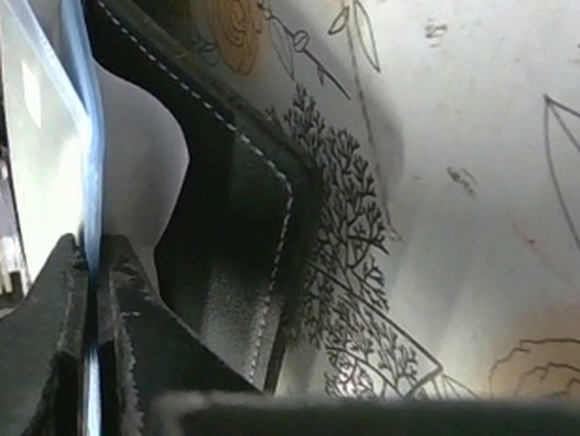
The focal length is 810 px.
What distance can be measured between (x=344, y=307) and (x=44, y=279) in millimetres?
54

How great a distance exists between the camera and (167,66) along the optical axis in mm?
143

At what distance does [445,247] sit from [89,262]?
0.05m

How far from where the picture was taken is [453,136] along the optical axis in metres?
0.11

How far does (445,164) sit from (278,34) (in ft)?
0.16

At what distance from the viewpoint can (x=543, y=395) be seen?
102 millimetres

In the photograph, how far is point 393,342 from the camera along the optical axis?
0.13 meters

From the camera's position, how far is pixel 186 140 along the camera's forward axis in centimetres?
14.4

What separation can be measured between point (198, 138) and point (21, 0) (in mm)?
46

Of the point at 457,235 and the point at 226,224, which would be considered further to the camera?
the point at 226,224

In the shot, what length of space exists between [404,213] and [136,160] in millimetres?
46

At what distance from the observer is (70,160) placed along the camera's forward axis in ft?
0.45

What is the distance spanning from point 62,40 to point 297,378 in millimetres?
83

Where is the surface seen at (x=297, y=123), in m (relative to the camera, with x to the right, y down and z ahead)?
(0.001, -0.017, 0.145)

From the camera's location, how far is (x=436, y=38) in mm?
104

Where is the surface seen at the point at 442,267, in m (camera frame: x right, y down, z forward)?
(0.019, 0.006, 0.115)

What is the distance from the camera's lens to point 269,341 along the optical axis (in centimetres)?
14.7

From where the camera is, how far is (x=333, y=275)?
14.6 centimetres

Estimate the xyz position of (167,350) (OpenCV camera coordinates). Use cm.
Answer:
(-1.4, 1.5, 9.0)
